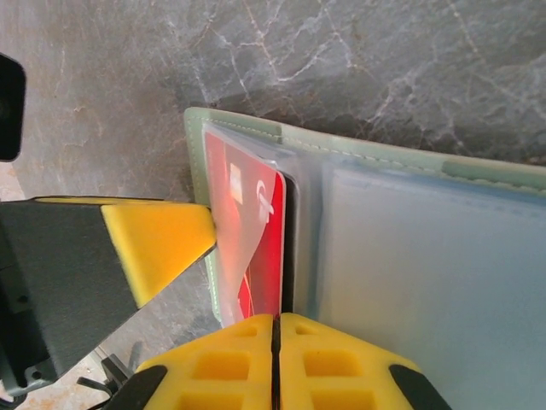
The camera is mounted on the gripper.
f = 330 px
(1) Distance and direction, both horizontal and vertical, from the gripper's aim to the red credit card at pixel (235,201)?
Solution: 1.5 centimetres to the left, then 1.9 centimetres up
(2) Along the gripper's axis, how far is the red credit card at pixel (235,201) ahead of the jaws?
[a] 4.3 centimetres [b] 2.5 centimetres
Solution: a
